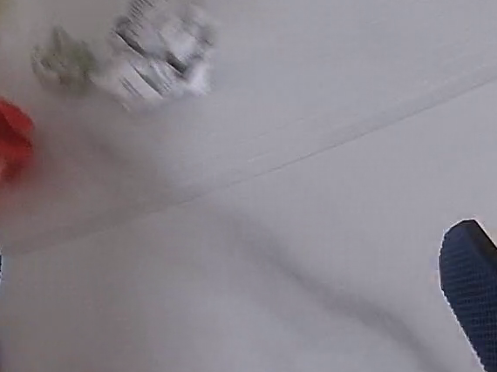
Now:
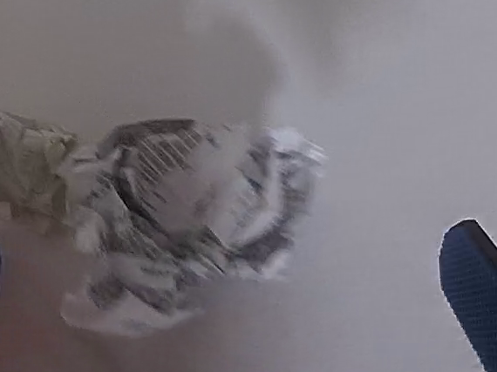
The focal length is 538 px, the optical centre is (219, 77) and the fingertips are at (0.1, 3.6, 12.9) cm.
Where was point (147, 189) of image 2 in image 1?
[136, 25]
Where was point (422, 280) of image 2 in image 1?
[296, 87]
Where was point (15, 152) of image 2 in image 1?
[62, 45]
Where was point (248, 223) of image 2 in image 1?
[185, 44]
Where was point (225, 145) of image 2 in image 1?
[170, 0]
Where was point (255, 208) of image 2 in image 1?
[187, 37]
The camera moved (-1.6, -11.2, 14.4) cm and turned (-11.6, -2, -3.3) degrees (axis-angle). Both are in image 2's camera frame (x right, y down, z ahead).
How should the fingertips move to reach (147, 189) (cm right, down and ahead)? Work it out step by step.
Same point in image 1: (136, 25)
Lens distortion: small
Corrected for the turn = (136, 25) rotated by (11.6, 2, 3.3) degrees = (159, -93)
Parallax in y = -93 − 189 = -282 px
Pixels from centre = -93 − 77 = -170 px
Depth = (focal length × move down − pixels from centre × move ahead) / parallax = (538 × (-11.2) − (-170) × 14.4) / (-282) = (-6025.6 − (-2448)) / (-282) = -3577.6 / (-282) = 12.7 cm
Right of the camera = (x − centre x) × depth / focal length = (147 − 219) × 12.7 / 538 = -1.7 cm
Down from the camera = (y − centre y) × depth / focal length = (189 − 77) × 12.7 / 538 = 2.6 cm
From the fingertips = (right, down, depth) − fingertips = (-1.7, 2.6, 12.7) − (0.1, 3.6, 12.9) = (-1.8, -1.0, -0.2) cm
If I closed now, would that point be between the fingertips? yes
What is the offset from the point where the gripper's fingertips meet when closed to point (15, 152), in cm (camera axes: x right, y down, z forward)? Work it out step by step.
Same point in image 1: (62, 45)
Lens distortion: large, but it has little effect on this depth
Corrected for the turn = (62, 45) rotated by (11.6, 2, 3.3) degrees = (82, -75)
Parallax in y = -75 − 152 = -227 px
Pixels from centre = -75 − 77 = -152 px
Depth = (focal length × move down − pixels from centre × move ahead) / parallax = (538 × (-11.2) − (-152) × 14.4) / (-227) = (-6025.6 − (-2188.8)) / (-227) = -3836.8 / (-227) = 16.9 cm
Right of the camera ≈ -6.8 cm
Down from the camera ≈ 2.5 cm
From the fingertips = (right, down, depth) − fingertips = (-6.8, 2.5, 16.9) − (0.1, 3.6, 12.9) = (-6.9, -1.1, 4.0) cm
If I closed now, would that point be between the fingertips? no
